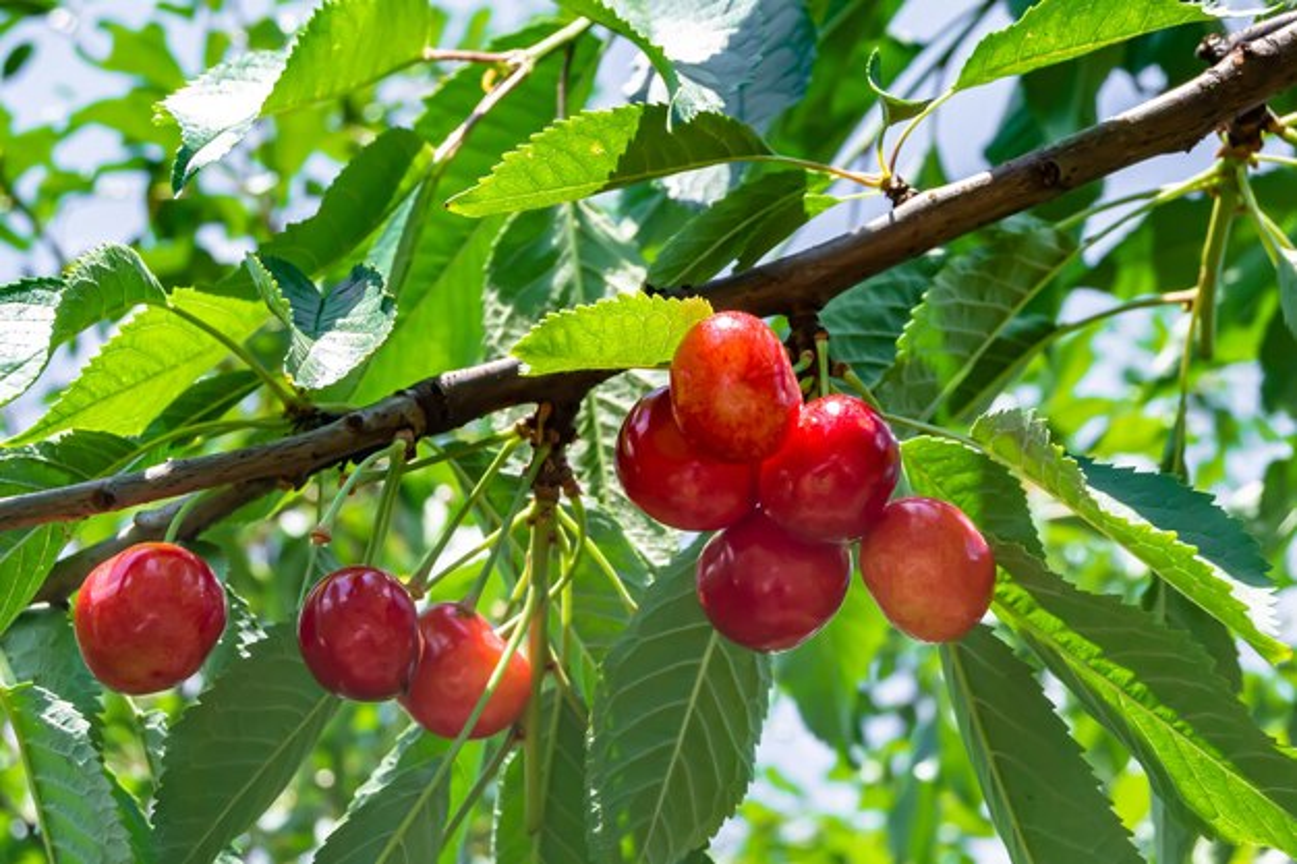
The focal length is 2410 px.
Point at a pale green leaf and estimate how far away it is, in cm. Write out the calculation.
Pixel: (608, 156)
Edges: (450, 202), (753, 131)
Span in pixels = √((753 − 450)² + (202 − 131)²) = 311 px
Real span ≈ 4.5 cm
Distance = focal length × real span / span in pixels = 2410 × 4.5 / 311 = 34.9 cm
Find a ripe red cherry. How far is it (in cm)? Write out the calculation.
Pixel: (148, 618)
Edges: (92, 672), (206, 562)
Span in pixels = √((206 − 92)² + (672 − 562)²) = 158 px
Real span ≈ 2.2 cm
Distance = focal length × real span / span in pixels = 2410 × 2.2 / 158 = 33.6 cm
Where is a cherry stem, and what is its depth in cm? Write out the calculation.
Pixel: (458, 521)
Edges: (411, 593), (516, 438)
Span in pixels = √((516 − 411)² + (593 − 438)²) = 187 px
Real span ≈ 2.8 cm
Distance = focal length × real span / span in pixels = 2410 × 2.8 / 187 = 36.1 cm
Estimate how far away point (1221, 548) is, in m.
0.333
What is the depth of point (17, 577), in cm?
36.6
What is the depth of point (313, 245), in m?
0.433
